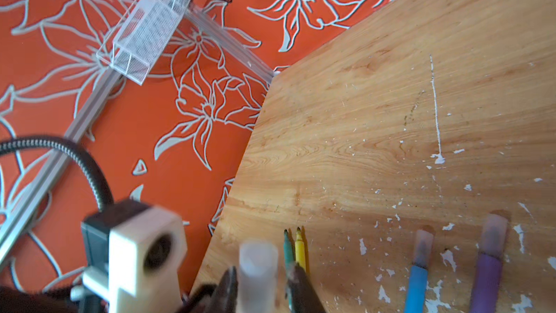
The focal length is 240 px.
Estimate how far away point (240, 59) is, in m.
0.864
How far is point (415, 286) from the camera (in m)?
0.239
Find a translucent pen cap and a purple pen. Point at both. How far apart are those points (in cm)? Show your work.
Translucent pen cap: at (495, 226), depth ~ 21.3 cm
Purple pen: at (488, 267), depth ~ 20.3 cm
Difference in the image plane ~ 3.4 cm
Depth difference = 21.3 - 20.3 = 1.0 cm
Total distance = sqrt(difference in the image plane**2 + depth difference**2) = sqrt(3.4**2 + 1.0**2) = 3.5 cm
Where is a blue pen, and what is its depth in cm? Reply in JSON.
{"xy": [418, 293], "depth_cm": 23.5}
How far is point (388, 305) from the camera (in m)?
0.260
